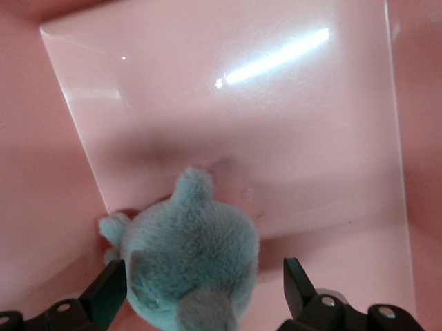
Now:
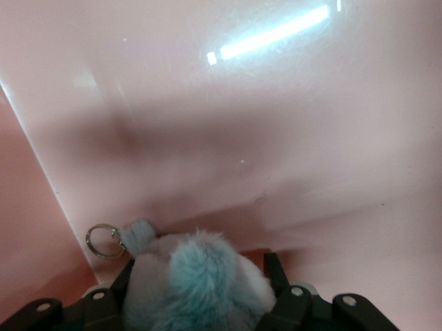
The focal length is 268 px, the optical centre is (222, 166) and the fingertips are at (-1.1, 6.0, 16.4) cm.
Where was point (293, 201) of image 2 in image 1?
[284, 218]
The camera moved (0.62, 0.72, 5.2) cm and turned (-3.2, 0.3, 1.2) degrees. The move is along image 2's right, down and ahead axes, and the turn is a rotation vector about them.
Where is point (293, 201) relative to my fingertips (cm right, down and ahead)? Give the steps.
Match in image 1: (284, 218)
Lens distortion: small
With the camera's turn undone = (284, 218) rotated by (3.2, -0.3, -1.2) degrees = (283, 201)
Disparity in x = 283 − 293 = -10 px
Pixels from centre = 283 − 222 = 61 px
Depth = (focal length × move right − pixels from centre × move ahead) ÷ disparity = (268 × 0.62 − 61 × 5.2) ÷ (-10) = (166.16 − 317.2) ÷ (-10) = -151.04 ÷ (-10) = 15.1 cm
Right of the camera = (x − centre x) × depth ÷ focal length = (293 − 222) × 15.1 ÷ 268 = 4.0 cm
Down from the camera = (y − centre y) × depth ÷ focal length = (201 − 166) × 15.1 ÷ 268 = 2.0 cm
Offset = (right, down, depth) − fingertips = (4.0, 2.0, 15.1) − (-1.1, 6.0, 16.4) = (5.1, -4.0, -1.3) cm
Between the fingers? no
